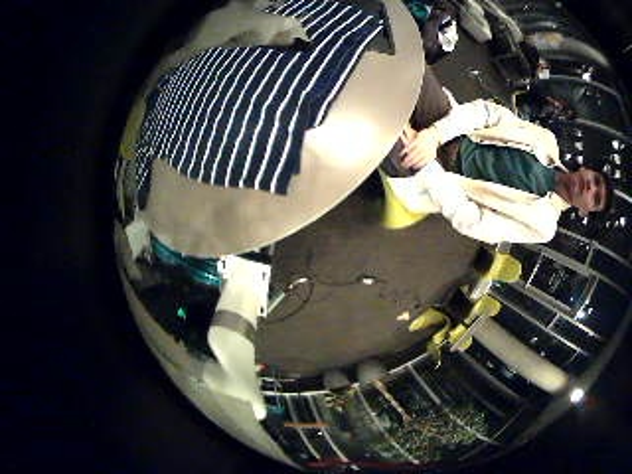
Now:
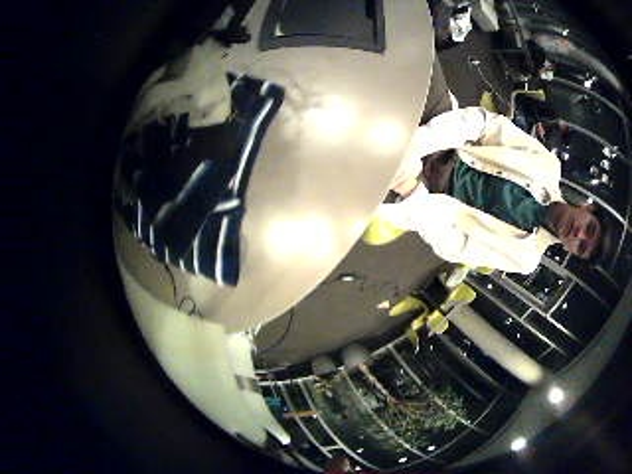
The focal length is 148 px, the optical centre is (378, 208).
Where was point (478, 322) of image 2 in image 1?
[503, 336]
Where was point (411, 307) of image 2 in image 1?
[433, 320]
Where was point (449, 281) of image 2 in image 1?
[472, 294]
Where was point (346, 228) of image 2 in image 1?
[377, 145]
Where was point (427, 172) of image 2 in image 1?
[440, 155]
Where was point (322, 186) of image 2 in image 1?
[364, 113]
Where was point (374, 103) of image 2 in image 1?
[391, 78]
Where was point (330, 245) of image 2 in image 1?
[365, 156]
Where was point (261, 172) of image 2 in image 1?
[332, 99]
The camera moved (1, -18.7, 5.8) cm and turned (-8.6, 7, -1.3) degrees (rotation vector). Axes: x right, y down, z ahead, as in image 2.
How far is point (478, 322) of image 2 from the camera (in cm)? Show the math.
Match in image 1: (503, 336)
Lens distortion: too large to triangulate
Depth by eye ≈ 225.7 cm
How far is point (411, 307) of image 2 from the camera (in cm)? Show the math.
Match in image 1: (433, 320)
Lens distortion: too large to triangulate
Depth by eye ≈ 215.9 cm
